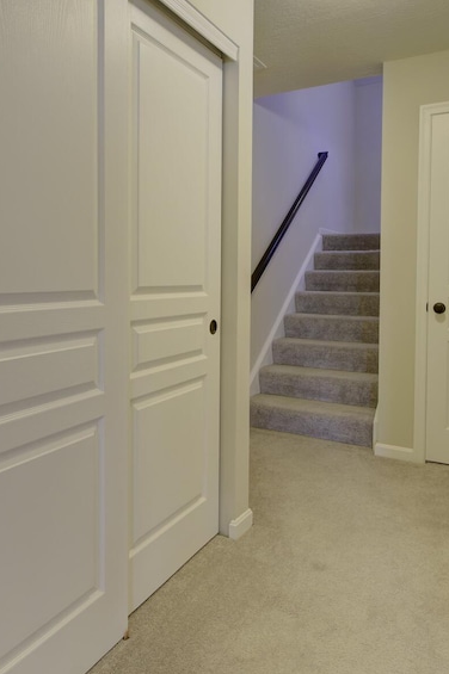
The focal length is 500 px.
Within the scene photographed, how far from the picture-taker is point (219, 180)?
198 centimetres

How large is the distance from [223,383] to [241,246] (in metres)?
0.59

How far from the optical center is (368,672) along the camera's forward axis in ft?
5.08

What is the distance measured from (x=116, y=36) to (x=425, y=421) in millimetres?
2685

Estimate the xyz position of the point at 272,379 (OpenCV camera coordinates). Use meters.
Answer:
(0.36, 0.30, 3.81)

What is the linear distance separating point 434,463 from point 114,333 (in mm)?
2393

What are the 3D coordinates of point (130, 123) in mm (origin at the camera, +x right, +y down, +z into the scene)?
(-295, -672, 1492)

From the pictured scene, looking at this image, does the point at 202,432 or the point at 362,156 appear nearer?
the point at 202,432

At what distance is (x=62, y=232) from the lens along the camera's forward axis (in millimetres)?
1260

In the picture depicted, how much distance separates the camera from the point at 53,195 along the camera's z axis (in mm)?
1218

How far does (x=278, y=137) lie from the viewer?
410 cm

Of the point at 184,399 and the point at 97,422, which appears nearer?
the point at 97,422

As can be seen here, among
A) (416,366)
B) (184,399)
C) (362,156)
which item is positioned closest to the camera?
(184,399)

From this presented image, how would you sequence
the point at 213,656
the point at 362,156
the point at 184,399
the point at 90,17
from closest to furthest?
the point at 90,17
the point at 213,656
the point at 184,399
the point at 362,156

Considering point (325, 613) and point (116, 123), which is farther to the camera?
point (325, 613)

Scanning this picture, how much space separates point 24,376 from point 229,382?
1077mm

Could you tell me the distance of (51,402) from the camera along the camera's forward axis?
1.30m

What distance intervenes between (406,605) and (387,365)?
1561 millimetres

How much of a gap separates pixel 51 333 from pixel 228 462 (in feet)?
3.79

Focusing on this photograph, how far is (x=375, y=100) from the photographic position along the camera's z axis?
5832 mm

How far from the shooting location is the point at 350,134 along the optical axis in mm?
5736

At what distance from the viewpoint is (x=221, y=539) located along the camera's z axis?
223cm

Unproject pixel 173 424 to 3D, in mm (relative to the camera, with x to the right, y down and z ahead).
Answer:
(-188, 307, 1873)
